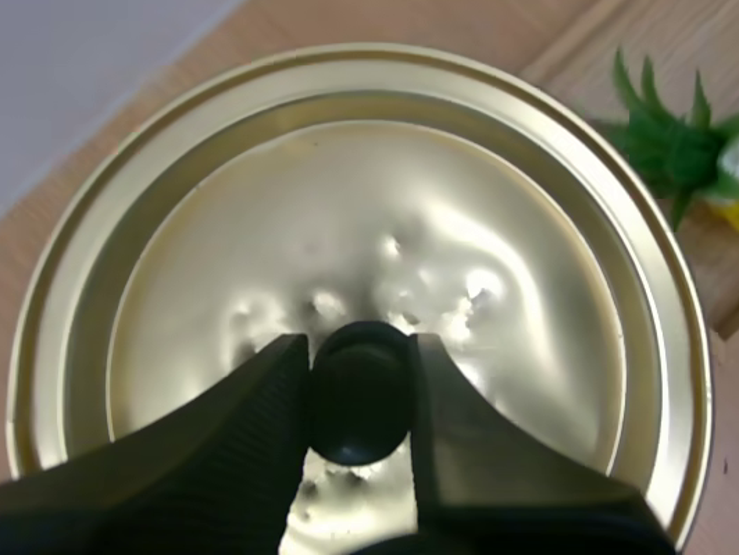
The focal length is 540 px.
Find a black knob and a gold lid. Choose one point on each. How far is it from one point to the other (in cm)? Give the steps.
Black knob: pixel (360, 413), depth ≈ 11.3 cm
Gold lid: pixel (379, 221), depth ≈ 15.0 cm
Gap across the image ≈ 4.0 cm
Depth gap = 15.0 - 11.3 = 3.7 cm
Straight-line distance = √(gap across the image² + depth gap²) = √(4.0² + 3.7²) = 5.4 cm
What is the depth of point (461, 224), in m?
0.150
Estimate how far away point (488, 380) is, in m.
0.145
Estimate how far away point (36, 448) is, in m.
0.134
